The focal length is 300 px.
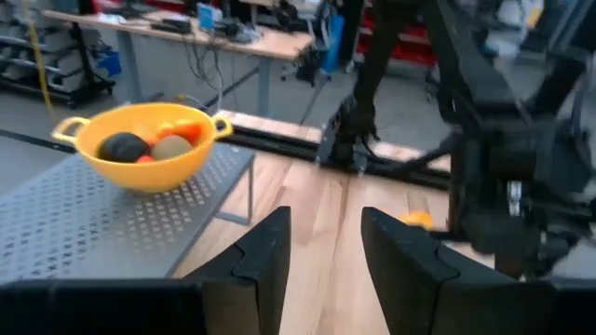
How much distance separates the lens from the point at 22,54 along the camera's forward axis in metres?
2.477

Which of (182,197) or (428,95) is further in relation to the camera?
(428,95)

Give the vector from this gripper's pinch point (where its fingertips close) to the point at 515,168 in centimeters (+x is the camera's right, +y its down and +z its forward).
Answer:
(20.1, -2.0, 18.4)

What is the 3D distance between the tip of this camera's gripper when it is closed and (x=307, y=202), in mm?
524

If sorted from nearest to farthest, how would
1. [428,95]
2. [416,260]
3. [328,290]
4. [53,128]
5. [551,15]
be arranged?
1. [416,260]
2. [328,290]
3. [53,128]
4. [551,15]
5. [428,95]

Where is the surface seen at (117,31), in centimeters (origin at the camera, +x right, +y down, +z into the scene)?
(-146.1, -111.5, 238.7)

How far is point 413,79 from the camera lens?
448.9cm

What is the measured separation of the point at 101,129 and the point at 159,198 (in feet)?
0.369

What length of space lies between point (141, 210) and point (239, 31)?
6.894 feet

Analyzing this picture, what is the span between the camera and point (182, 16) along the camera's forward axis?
2311mm

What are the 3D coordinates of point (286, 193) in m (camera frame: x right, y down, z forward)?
(-0.030, 0.049, 0.651)

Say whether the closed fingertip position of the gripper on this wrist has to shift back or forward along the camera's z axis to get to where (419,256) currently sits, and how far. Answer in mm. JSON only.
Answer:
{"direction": "back", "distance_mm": 41}

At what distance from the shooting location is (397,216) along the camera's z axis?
0.626 meters

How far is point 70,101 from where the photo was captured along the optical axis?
258.4cm

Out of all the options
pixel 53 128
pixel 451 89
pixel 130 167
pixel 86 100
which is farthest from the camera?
pixel 86 100

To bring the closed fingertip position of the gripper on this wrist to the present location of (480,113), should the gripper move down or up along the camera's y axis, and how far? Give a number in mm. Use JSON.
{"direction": "up", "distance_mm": 83}

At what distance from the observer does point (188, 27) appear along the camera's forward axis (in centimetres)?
207.7

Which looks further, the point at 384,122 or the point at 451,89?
the point at 384,122

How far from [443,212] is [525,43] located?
3.729 meters

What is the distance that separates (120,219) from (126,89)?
3.221 meters

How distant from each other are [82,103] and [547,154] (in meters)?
3.313

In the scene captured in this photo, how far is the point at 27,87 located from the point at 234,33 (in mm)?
1960

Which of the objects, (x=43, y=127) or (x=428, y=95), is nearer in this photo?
(x=43, y=127)

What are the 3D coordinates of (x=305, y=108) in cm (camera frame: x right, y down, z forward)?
(5.9, -65.6, 319.4)

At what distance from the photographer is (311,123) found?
2.904 metres

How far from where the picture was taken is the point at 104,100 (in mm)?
2802

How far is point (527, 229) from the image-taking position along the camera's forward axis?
0.991ft
